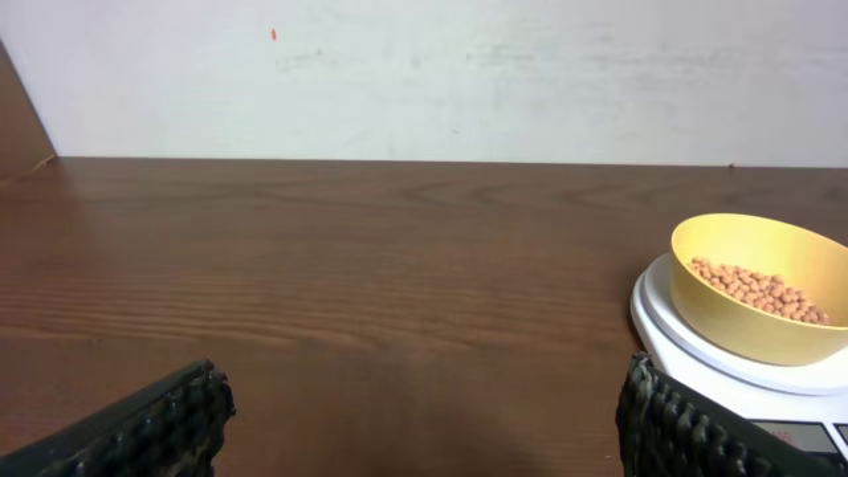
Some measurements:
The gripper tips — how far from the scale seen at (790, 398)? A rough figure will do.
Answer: Around 280 mm to the scale.
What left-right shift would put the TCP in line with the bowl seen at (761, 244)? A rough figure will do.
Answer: I'd say 248 mm right.
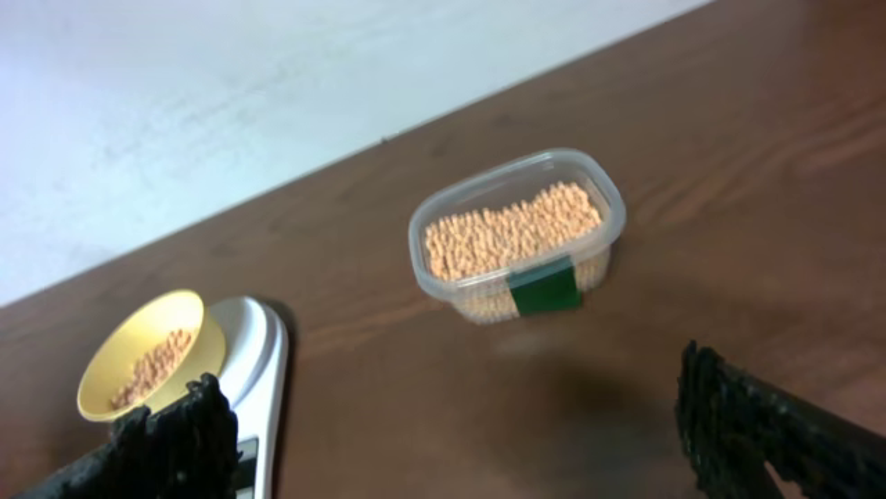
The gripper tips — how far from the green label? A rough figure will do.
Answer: Around 243 mm to the green label.
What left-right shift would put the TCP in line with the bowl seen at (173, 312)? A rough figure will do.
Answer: I'd say 253 mm left.
